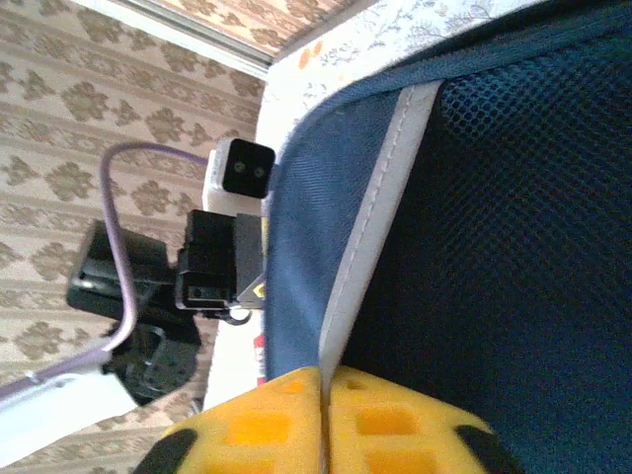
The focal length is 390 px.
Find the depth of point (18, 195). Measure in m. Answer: ~0.629 m
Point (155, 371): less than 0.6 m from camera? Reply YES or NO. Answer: YES
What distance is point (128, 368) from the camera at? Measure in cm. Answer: ~33.4 cm
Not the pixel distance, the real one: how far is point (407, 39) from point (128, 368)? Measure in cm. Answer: ~43.4 cm
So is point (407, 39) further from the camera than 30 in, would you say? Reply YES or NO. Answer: NO
